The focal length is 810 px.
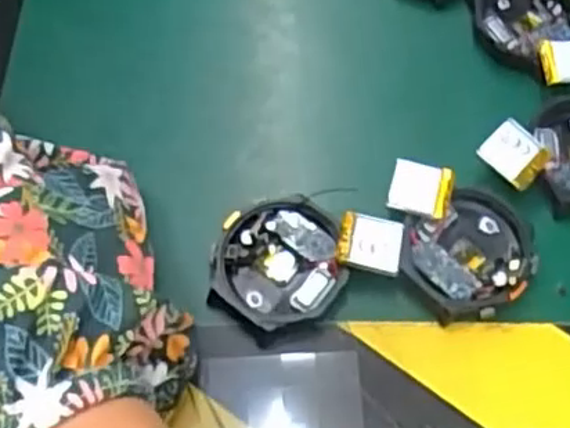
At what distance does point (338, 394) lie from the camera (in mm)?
293

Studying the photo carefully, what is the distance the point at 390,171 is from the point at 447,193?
24mm

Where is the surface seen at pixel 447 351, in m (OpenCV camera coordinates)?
(0.060, 0.049, 0.299)

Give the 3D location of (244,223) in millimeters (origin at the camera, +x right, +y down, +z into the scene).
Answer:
(-15, 3, 310)

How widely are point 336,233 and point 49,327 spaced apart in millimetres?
122

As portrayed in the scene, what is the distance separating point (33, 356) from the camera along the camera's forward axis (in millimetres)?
221

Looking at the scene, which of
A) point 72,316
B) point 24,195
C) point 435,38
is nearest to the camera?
point 72,316

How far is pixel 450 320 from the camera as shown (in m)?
0.299

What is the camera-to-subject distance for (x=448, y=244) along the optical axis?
1.032 feet

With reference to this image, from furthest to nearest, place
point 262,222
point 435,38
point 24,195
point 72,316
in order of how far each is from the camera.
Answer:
point 435,38 → point 262,222 → point 24,195 → point 72,316

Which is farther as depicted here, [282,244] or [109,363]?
[282,244]

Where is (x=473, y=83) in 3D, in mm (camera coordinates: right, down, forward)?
(84, -58, 352)

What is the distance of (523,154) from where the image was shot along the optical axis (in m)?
0.318

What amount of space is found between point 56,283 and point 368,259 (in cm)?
11.9

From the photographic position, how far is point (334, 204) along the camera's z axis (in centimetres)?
31.5

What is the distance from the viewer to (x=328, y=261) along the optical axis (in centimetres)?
30.6

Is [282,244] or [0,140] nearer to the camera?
[0,140]

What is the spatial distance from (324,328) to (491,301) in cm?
6.2

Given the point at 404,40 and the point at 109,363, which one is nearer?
the point at 109,363

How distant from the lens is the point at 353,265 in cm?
30.1

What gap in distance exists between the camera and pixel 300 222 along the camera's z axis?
314mm

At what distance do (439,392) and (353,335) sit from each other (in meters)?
0.036
